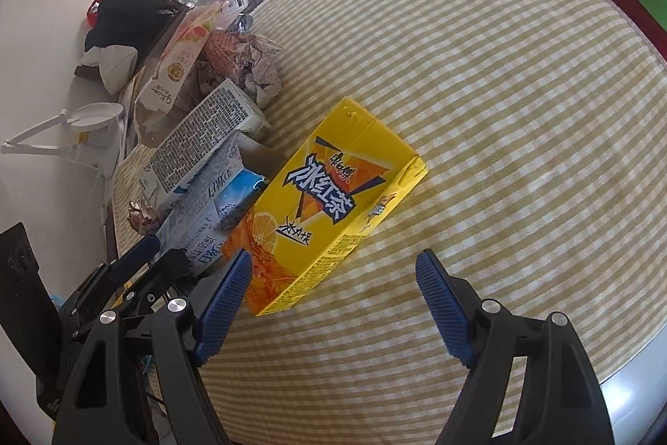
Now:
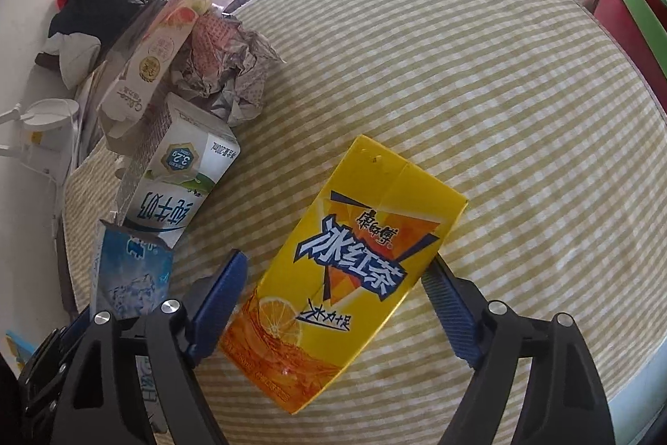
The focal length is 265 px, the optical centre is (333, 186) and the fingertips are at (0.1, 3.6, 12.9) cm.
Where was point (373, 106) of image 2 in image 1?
[361, 76]
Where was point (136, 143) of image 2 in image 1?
[172, 128]
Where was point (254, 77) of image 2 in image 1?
[265, 66]
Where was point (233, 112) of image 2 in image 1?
[259, 94]
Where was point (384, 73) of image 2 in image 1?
[369, 50]
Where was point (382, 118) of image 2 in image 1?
[368, 85]
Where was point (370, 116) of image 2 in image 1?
[359, 85]
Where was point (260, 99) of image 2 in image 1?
[276, 79]
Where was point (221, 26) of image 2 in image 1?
[225, 37]
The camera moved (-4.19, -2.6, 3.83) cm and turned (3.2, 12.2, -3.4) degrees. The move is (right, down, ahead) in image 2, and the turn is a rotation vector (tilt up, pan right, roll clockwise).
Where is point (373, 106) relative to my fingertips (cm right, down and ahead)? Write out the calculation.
Match in image 1: (361, 76)
Lens distortion: small
With the camera's turn undone = (361, 76) rotated by (-3.2, -12.2, 3.4) degrees = (310, 93)
Shift in x = 310 - 373 = -63 px
Pixels from centre = 310 - 333 = -23 px
Depth = (focal length · move right - pixels from centre · move ahead) / shift = (265 · (-4.19) - (-23) · 3.83) / (-63) = (-1110.35 - (-88.09)) / (-63) = -1022.26 / (-63) = 16.2 cm
Right of the camera ≈ 2.5 cm
Down from the camera ≈ -5.1 cm
Offset = (right, down, depth) - fingertips = (2.5, -5.1, 16.2) - (0.1, 3.6, 12.9) = (2.4, -8.7, 3.3) cm
If I closed now, would that point be between the fingertips? no
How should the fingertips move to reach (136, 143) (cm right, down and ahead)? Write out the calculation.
Match in image 1: (172, 128)
Lens distortion: too large to triangulate
Depth by eye ≈ 13.5 cm
Right of the camera ≈ -12.8 cm
Down from the camera ≈ -2.8 cm
Offset = (right, down, depth) - fingertips = (-12.8, -2.8, 13.5) - (0.1, 3.6, 12.9) = (-12.9, -6.4, 0.6) cm
If I closed now, would that point be between the fingertips? no
